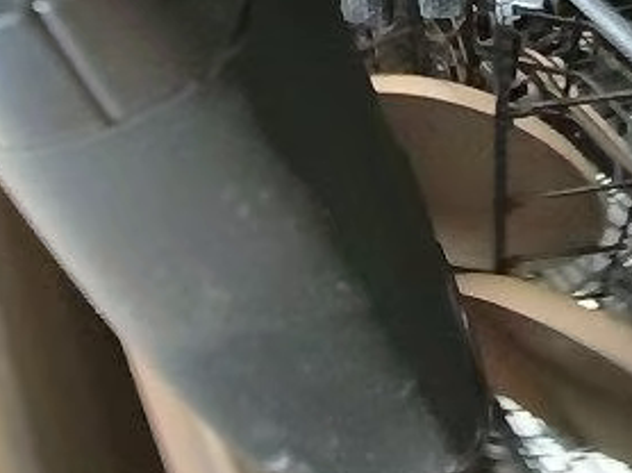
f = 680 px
Measured from the camera, the surface at <98, 217> is 7 cm away.
Comparing the surface at <176, 346> and the surface at <405, 455>, the more distant object is the surface at <405, 455>.
Taking depth into account, the surface at <176, 346> and the surface at <367, 303> are 2 cm apart.
In this image, the depth of the surface at <367, 303> is roughly 8 cm.
The vector from the surface at <405, 455> to the surface at <401, 296> has a length of 3 cm.
